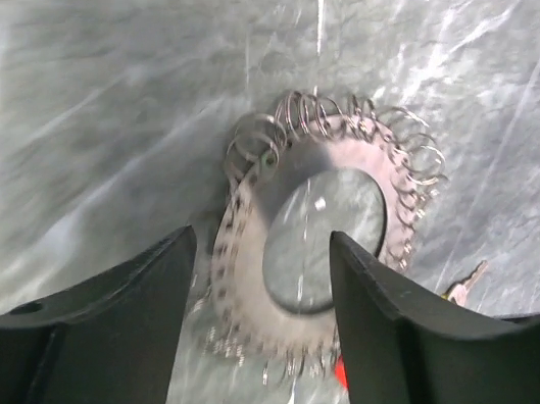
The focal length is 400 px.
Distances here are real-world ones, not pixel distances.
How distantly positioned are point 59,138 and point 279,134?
0.090 m

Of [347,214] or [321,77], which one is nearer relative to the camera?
[321,77]

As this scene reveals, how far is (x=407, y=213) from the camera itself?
0.250 meters

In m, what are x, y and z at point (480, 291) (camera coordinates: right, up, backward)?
(0.178, -0.075, -0.335)

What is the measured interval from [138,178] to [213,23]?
0.220 feet

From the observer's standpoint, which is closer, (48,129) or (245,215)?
(48,129)

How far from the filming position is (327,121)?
0.195 m

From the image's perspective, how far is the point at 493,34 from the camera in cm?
23.5

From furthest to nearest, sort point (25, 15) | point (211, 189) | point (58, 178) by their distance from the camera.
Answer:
point (211, 189) > point (58, 178) > point (25, 15)

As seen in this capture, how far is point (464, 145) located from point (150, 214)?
0.203 m

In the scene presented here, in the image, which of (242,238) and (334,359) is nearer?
(242,238)

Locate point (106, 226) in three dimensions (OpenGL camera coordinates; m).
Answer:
(-0.065, -0.010, -0.159)

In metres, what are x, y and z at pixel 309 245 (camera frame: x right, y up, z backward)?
(0.022, -0.023, -0.218)

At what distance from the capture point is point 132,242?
0.167 m

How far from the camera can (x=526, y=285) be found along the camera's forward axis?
37.9 centimetres

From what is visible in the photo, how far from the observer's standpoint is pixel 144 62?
0.145 metres

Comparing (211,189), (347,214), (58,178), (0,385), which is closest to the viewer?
(0,385)

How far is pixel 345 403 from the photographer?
28.9 centimetres

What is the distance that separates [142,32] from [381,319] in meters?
0.125

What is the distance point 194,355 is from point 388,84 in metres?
0.172

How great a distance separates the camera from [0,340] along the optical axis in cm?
4.8

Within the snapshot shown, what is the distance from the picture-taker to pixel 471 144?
0.260 meters

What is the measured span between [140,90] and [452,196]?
215 mm
